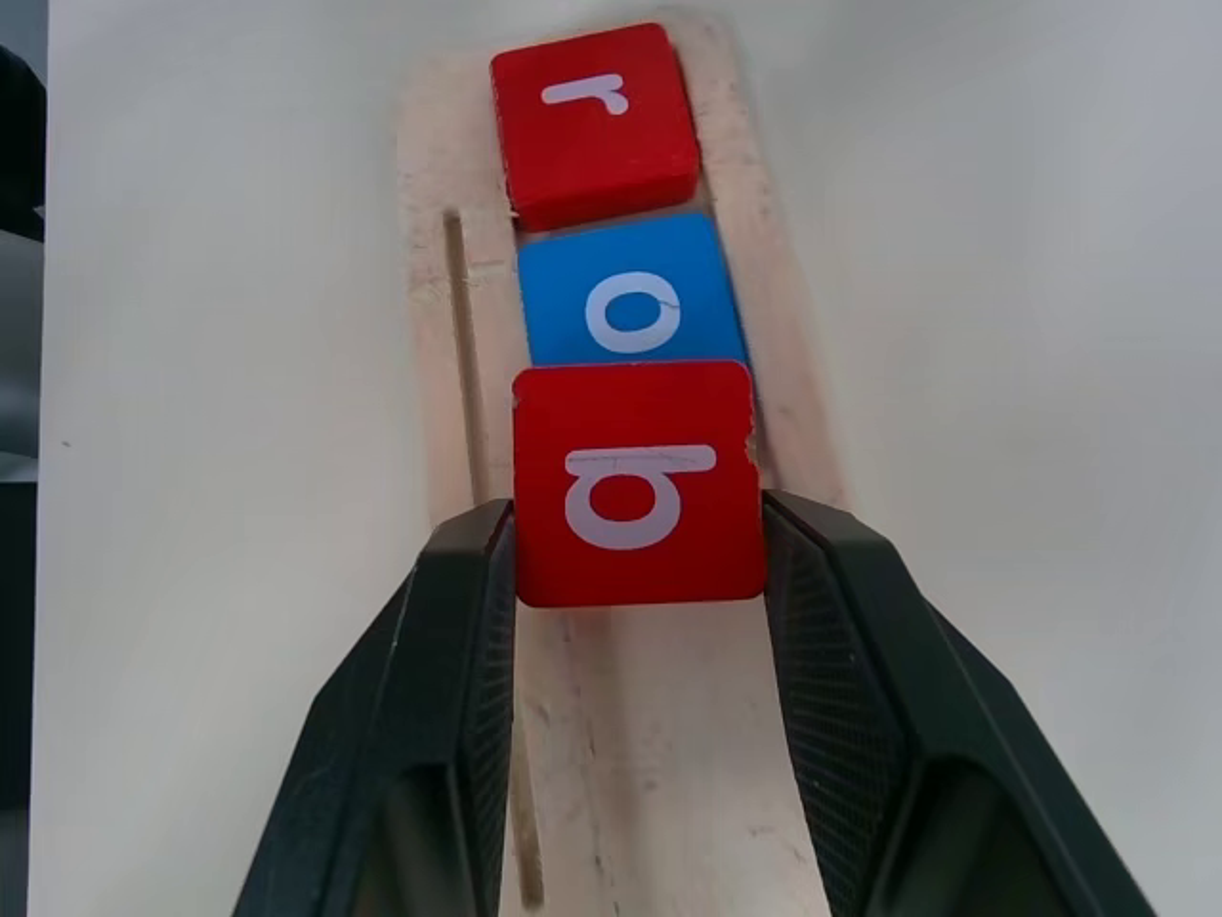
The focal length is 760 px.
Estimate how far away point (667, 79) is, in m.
0.121
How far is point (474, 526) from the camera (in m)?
0.091
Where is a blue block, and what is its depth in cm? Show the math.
Pixel: (634, 291)
Edge pixels: (526, 313), (730, 286)
Size in the image = √((730 − 526)² + (313 − 286)²) = 206 px
Physical size ≈ 3.2 cm
Distance from the camera = focal length × physical size / size in the image = 760 × 3.2 / 206 = 11.8 cm
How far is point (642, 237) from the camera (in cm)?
11.8
